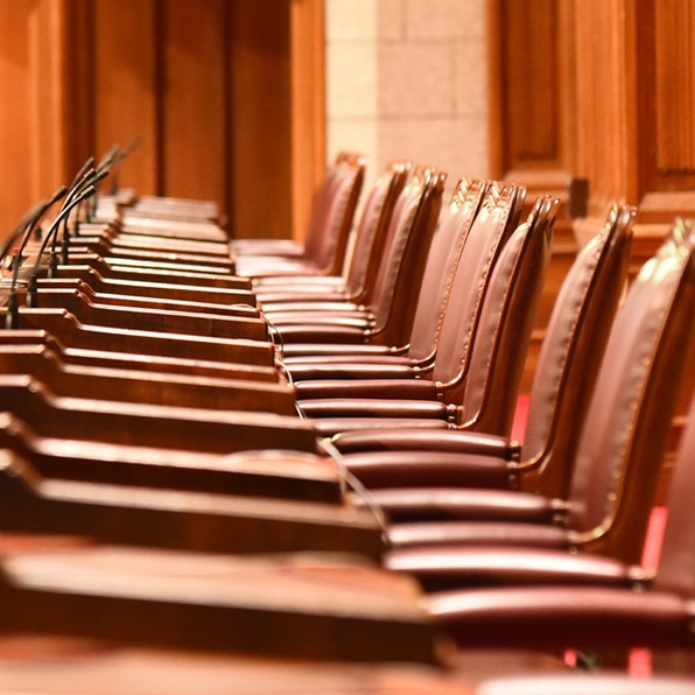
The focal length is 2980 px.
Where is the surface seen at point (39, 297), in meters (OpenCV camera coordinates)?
(-0.58, -0.09, 5.65)

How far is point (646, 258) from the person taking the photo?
9304mm

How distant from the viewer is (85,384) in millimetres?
4276

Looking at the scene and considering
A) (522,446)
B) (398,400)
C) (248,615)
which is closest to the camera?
(248,615)

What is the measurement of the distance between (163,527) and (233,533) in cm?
7

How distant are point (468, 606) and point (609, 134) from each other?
7.23 metres

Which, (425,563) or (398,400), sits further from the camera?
(398,400)

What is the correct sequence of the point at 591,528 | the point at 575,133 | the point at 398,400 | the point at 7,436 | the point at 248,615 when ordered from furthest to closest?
the point at 575,133 → the point at 398,400 → the point at 591,528 → the point at 7,436 → the point at 248,615

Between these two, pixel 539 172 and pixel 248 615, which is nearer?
pixel 248 615

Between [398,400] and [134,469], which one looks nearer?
[134,469]

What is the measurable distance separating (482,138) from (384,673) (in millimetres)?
12283

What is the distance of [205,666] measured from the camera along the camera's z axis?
6.50 feet

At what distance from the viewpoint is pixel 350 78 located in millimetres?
14338

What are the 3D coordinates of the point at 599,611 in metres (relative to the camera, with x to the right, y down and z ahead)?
(0.28, 0.30, 3.33)

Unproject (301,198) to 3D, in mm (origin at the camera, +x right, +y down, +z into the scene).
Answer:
(-234, -755, 15158)

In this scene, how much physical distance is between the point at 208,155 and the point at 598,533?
12401 millimetres

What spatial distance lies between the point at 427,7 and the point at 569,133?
1.07 metres

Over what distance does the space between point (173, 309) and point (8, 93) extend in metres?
10.0

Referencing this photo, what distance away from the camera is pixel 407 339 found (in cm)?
833

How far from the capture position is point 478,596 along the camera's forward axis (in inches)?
133

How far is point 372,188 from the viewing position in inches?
407

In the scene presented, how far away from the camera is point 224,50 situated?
1647 cm

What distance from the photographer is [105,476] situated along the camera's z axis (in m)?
3.25
